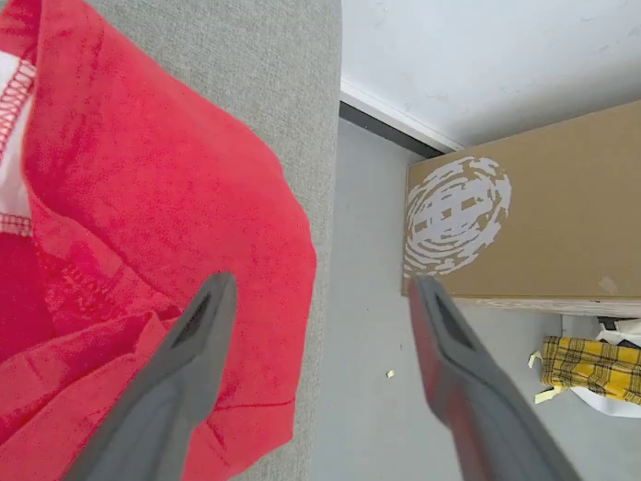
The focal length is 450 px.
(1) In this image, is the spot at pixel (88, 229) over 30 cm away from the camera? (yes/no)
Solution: no
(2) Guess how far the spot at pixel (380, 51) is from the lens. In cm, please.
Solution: That's 58.7 cm.
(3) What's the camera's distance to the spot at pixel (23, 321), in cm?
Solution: 12.1 cm.
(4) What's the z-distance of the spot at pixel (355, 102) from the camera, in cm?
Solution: About 69.8 cm from the camera.
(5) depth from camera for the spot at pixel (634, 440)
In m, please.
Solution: Its depth is about 1.143 m.
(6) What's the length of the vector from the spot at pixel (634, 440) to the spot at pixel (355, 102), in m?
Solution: roughly 1.135 m
